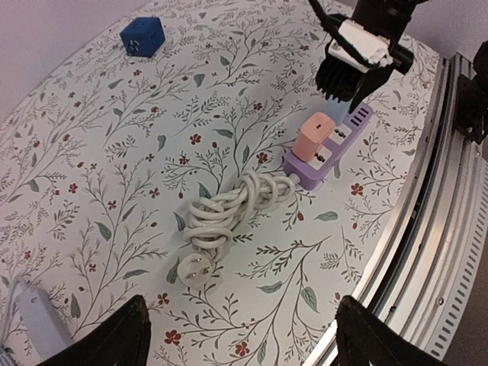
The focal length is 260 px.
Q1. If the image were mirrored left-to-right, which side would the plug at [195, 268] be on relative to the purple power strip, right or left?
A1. right

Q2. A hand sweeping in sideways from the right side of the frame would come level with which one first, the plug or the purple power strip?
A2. the purple power strip

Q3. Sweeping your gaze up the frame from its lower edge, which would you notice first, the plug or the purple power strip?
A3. the plug

